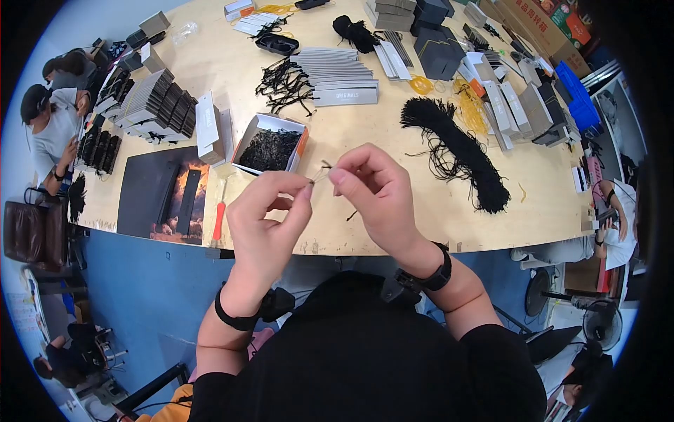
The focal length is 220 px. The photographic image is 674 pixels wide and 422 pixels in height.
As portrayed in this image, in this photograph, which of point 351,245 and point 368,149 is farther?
point 351,245

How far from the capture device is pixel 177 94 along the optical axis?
29.4cm

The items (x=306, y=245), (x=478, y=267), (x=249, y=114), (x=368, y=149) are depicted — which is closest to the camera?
(x=368, y=149)

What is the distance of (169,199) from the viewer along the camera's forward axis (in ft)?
1.149

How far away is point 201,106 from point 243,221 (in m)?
0.310

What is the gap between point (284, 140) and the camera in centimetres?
36.4

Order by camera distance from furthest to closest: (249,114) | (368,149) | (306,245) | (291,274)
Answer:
(291,274), (249,114), (306,245), (368,149)

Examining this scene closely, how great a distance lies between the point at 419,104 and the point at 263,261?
41.3 centimetres

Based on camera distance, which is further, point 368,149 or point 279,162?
point 279,162

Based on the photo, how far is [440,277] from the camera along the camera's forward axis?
8.94 inches

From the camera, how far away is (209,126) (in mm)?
319

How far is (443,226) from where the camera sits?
349 millimetres

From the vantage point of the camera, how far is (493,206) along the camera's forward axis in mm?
345

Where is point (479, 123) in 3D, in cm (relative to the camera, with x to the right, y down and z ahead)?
(36.8, -20.3, 38.0)

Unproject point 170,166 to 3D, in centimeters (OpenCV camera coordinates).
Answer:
(-31.2, -8.8, 35.2)

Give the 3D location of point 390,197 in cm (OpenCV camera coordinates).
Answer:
(6.0, -1.1, 18.4)

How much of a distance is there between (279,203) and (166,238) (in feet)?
0.965

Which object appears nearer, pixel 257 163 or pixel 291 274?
pixel 257 163

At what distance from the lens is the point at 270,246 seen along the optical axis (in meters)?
0.180

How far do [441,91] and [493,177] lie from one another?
0.225 m

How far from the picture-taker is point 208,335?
24.1cm

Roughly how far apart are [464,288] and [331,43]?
585mm

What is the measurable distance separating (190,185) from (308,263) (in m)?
0.307
